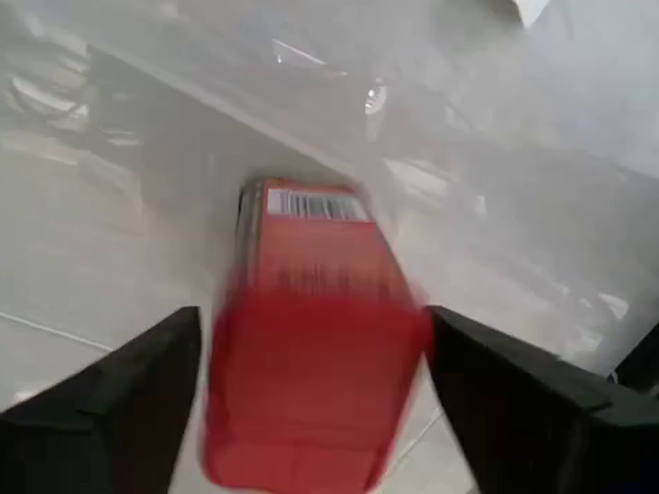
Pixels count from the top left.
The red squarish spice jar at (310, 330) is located 1.6 centimetres from the end effector's fingertips.
